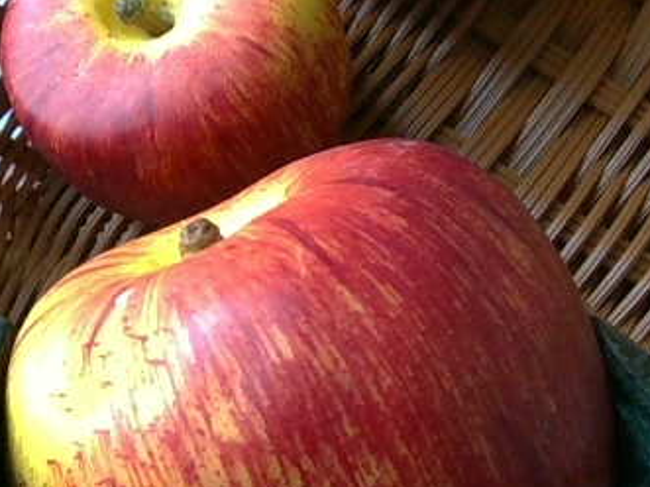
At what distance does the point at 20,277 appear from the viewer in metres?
0.188

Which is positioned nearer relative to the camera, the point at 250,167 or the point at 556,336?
the point at 556,336

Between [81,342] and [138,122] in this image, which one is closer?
[81,342]

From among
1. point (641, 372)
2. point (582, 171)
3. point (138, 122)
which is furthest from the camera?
point (582, 171)

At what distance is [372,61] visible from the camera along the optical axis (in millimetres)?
203

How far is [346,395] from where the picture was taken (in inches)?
2.75

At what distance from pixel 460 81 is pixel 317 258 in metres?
0.134

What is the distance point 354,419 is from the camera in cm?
7.0

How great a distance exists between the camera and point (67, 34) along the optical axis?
142mm

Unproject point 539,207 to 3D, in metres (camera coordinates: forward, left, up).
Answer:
(0.189, -0.049, 0.009)

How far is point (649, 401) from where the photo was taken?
88 mm

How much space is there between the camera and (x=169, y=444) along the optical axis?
0.069m

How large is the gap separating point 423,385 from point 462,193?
0.080 ft

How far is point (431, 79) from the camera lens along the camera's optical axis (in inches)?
7.84

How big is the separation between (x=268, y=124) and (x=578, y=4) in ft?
0.336

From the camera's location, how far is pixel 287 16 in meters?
0.140

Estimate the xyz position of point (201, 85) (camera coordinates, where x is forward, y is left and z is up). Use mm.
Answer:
(138, 22, 28)

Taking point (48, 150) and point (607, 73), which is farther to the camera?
point (607, 73)

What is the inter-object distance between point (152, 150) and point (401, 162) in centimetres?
6.5

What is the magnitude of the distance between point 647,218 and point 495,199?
115 mm

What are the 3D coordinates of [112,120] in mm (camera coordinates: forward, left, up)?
(140, 39, 22)

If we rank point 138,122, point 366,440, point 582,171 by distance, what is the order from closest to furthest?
point 366,440 < point 138,122 < point 582,171
